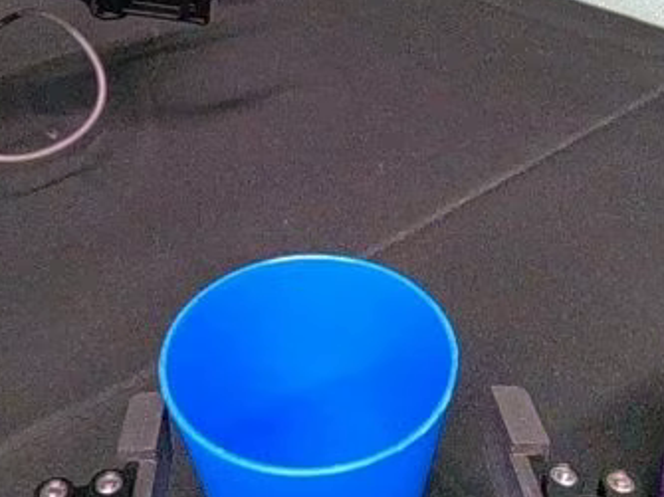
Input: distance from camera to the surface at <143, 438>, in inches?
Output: 6.5 in
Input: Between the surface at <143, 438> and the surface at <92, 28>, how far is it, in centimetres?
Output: 42.4 cm
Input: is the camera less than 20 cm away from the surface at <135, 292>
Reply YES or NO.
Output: NO
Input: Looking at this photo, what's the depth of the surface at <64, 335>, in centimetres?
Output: 29.1 cm
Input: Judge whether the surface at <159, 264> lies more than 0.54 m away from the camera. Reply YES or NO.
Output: NO
